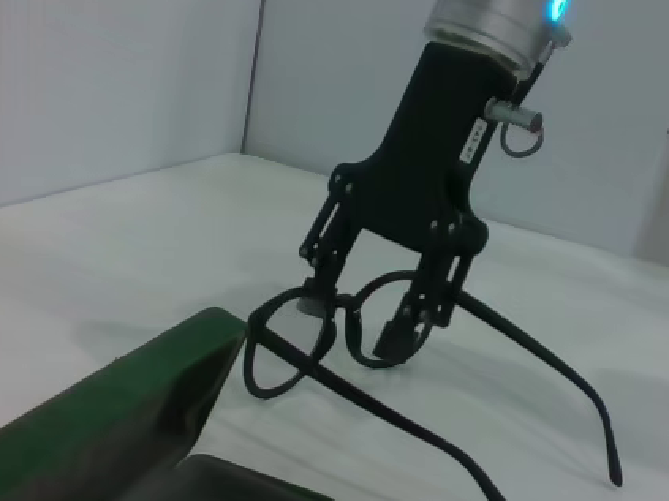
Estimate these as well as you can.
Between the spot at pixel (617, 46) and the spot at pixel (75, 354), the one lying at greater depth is the spot at pixel (617, 46).
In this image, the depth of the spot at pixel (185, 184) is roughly 31.9 inches.
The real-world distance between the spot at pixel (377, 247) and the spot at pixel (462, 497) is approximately 13.6 inches.
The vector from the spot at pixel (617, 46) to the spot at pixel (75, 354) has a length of 21.1 inches.
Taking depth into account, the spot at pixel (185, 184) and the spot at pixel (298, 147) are 6.5 inches apart.
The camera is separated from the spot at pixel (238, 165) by 35.7 inches.
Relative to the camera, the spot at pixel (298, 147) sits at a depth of 37.1 inches.
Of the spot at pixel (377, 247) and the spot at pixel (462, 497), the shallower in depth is the spot at pixel (462, 497).
